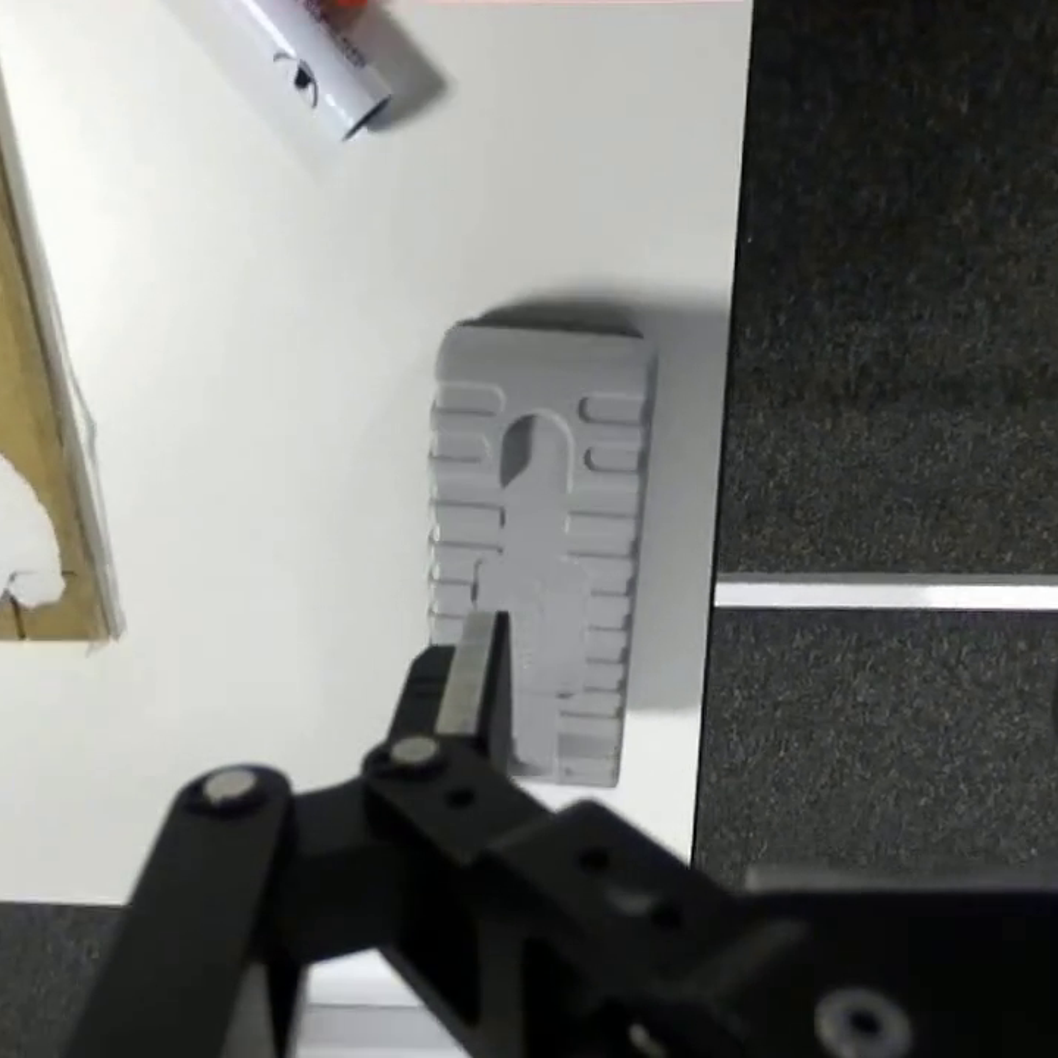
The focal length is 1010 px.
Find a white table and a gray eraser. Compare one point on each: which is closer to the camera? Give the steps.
White table: pixel (279, 440), depth: about 29.8 cm
Gray eraser: pixel (545, 560), depth: about 25.0 cm
Compare the depths: 25.0 < 29.8
Closer to the camera: gray eraser
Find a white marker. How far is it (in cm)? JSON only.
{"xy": [309, 66], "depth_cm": 23.6}
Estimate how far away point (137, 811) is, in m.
0.36
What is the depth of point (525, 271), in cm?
27.3
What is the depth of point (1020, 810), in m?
1.30
